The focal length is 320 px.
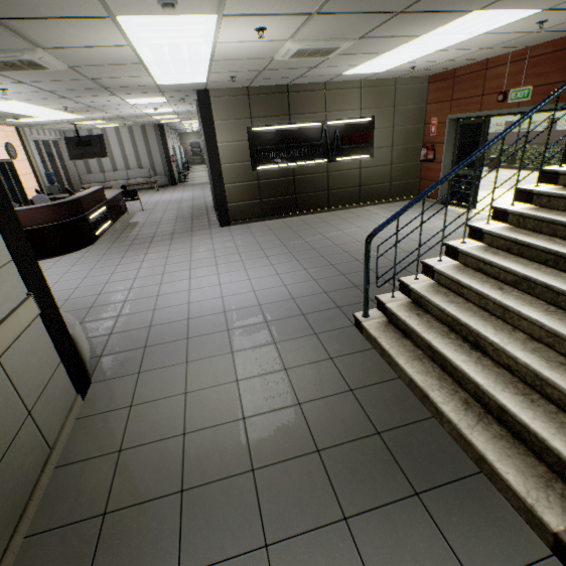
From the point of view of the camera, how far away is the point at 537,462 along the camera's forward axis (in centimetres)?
198

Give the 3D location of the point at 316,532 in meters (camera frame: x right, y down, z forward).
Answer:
(0.20, 1.50, 1.91)

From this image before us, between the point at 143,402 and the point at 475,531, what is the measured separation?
2754 mm

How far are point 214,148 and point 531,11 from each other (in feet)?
21.0

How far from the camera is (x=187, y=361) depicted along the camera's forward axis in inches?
141

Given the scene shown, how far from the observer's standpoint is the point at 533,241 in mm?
3067

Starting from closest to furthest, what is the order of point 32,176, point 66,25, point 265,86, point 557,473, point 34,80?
point 557,473, point 66,25, point 34,80, point 265,86, point 32,176

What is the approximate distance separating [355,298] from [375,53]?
14.2 feet

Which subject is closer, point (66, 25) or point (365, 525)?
point (365, 525)

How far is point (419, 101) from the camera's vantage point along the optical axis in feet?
29.7

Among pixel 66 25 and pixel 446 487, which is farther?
pixel 66 25

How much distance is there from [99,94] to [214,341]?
21.5ft

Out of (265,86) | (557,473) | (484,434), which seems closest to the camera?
(557,473)

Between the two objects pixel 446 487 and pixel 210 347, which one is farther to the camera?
pixel 210 347

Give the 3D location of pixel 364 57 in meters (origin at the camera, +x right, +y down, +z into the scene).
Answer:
(1.46, -4.02, 5.84)

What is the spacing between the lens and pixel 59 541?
2.00 meters

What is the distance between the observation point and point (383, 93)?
28.7 ft

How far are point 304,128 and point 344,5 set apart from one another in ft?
17.7

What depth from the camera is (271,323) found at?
4.14 m

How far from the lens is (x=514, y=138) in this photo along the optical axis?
31.9 meters

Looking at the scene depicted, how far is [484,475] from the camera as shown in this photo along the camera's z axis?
211cm

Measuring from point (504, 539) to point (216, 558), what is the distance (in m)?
1.65

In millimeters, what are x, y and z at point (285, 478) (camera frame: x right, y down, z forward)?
(19, 1376, 2229)
